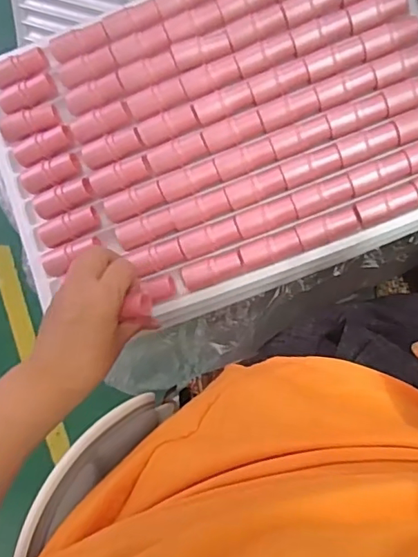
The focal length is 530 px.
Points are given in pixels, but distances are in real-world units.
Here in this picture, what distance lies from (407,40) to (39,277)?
42.7 centimetres

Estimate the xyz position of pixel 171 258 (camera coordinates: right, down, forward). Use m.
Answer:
(-0.035, -0.019, 0.515)

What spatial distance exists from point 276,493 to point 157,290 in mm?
300

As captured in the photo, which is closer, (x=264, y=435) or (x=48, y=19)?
(x=264, y=435)

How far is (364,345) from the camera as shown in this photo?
377mm

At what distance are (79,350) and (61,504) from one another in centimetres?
13.9

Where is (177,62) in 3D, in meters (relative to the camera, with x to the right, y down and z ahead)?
(-0.029, -0.213, 0.535)

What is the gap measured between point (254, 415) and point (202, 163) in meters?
0.27

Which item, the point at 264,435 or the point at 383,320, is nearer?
the point at 264,435

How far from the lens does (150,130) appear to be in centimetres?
52.9

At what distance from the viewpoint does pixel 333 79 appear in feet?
1.64

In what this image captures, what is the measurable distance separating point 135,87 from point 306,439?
38.9 centimetres

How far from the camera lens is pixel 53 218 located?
1.779 feet

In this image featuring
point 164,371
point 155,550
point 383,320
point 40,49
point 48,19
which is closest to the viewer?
point 155,550

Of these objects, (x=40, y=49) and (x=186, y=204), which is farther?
(x=40, y=49)

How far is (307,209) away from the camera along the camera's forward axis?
0.50 meters

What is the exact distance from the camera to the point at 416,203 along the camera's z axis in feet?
1.56

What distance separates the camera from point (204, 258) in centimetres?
51.2

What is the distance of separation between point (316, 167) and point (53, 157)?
0.863 feet

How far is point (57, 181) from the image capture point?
554mm

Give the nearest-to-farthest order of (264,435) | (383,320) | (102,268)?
(264,435)
(383,320)
(102,268)

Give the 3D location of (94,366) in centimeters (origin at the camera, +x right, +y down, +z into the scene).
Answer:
(-9.1, 7.2, 43.5)

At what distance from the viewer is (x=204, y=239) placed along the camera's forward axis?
51.0 centimetres
